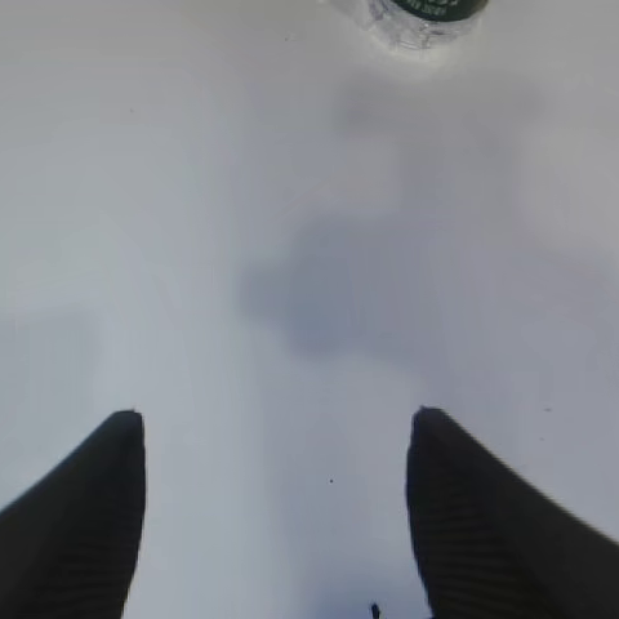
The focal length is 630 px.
lateral correction for the bottle	right
Own-frame vertical gripper shift toward the bottle	up
the bottle forward separation from the fingertips along the gripper's pointing direction (centimetres)	23
